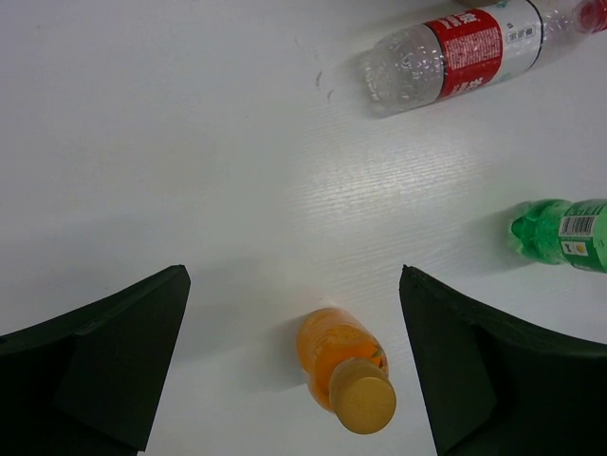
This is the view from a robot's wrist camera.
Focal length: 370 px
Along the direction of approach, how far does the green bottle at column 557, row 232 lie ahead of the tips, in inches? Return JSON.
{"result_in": 4.3}
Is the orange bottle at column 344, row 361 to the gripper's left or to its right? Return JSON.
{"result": "right"}
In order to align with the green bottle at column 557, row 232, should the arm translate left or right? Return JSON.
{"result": "right"}
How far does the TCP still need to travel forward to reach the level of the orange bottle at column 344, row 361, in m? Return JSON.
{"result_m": 0.011}
